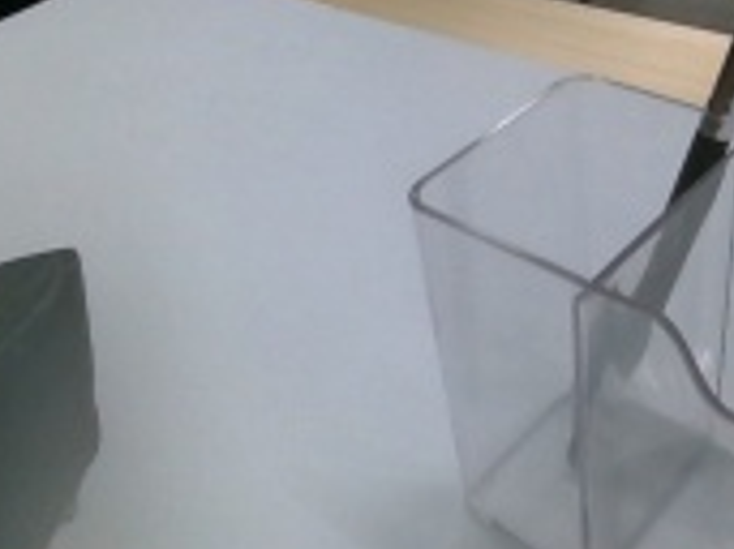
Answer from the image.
- how far away is the point at (57, 478) from the camera in this shot
Options: 1.4 inches | 3.4 inches | 2.2 inches
- 3.4 inches
- What depth does the camera see the point at (251, 542) at?
Options: 25.4 inches | 40.6 inches | 15.9 inches | 9.9 inches
- 9.9 inches
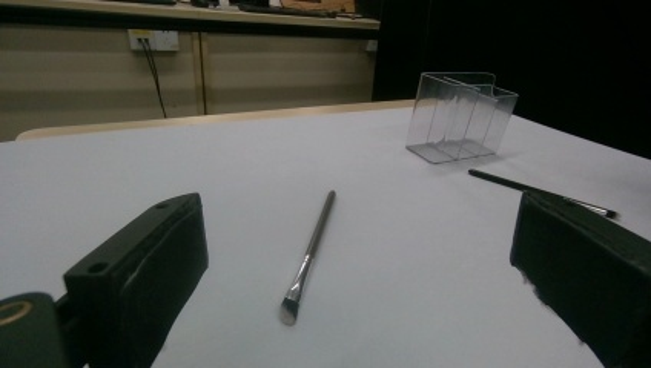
- how far away is the point at (449, 270) from the camera in this shot
Options: 9.9 inches | 3.0 inches | 5.4 inches
- 9.9 inches
- What depth does the camera see the point at (17, 210) at?
Options: 10.3 inches | 5.6 inches
- 10.3 inches
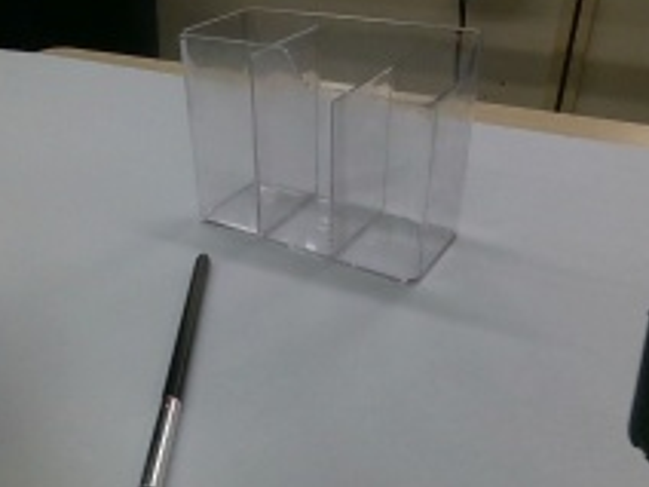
- how far away is the point at (249, 120) from the camera in this shot
Options: 3.9 inches | 8.3 inches | 12.2 inches | 5.7 inches
- 12.2 inches
- What depth does the camera see the point at (1, 280) at?
Options: 83.6 inches | 23.0 inches | 12.1 inches | 43.8 inches
- 12.1 inches
